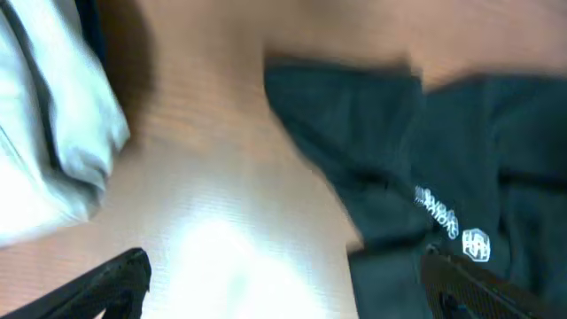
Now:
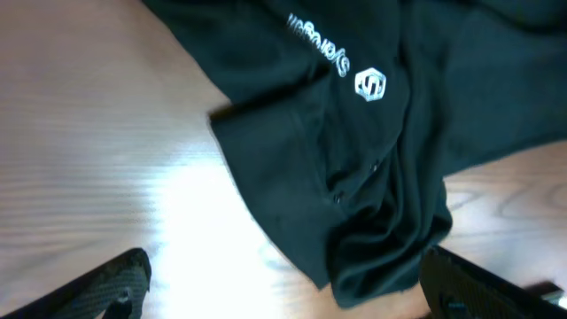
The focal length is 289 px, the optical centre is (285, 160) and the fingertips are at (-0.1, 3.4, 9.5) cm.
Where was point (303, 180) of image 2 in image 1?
[418, 314]
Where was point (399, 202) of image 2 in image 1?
out of view
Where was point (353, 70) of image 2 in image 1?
[459, 233]
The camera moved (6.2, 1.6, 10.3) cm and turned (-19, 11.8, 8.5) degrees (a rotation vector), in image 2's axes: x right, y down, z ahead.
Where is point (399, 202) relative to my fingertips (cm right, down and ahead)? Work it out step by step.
In image 1: out of view, so can't triangulate
Estimated depth ~ 26.1 cm
Right of the camera = (x - centre x) * depth / focal length = (399 - 285) * 26.1 / 289 = 10.3 cm
Down from the camera = (y - centre y) * depth / focal length = (202 - 160) * 26.1 / 289 = 3.8 cm
Offset = (right, down, depth) - fingertips = (10.3, 3.8, 26.1) - (-0.1, 3.4, 9.5) = (10.4, 0.4, 16.6) cm
Between the fingers? no
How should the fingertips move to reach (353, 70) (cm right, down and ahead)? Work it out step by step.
In image 1: (459, 233)
Lens distortion: small
Without the rotation = (459, 233) rotated by (19, -11.8, -8.5) degrees = (385, 114)
Parallax in y = 114 - 70 = 44 px
Pixels from centre = 114 - 160 = -46 px
Depth = (focal length * move down - pixels from centre * move ahead) / parallax = (289 * 1.6 - (-46) * 10.3) / 44 = (462.4 - (-473.8)) / 44 = 936.2 / 44 = 21.3 cm
Right of the camera = (x - centre x) * depth / focal length = (353 - 285) * 21.3 / 289 = 5.0 cm
Down from the camera = (y - centre y) * depth / focal length = (70 - 160) * 21.3 / 289 = -6.6 cm
Offset = (right, down, depth) - fingertips = (5.0, -6.6, 21.3) - (-0.1, 3.4, 9.5) = (5.1, -10.0, 11.8) cm
Between the fingers? no
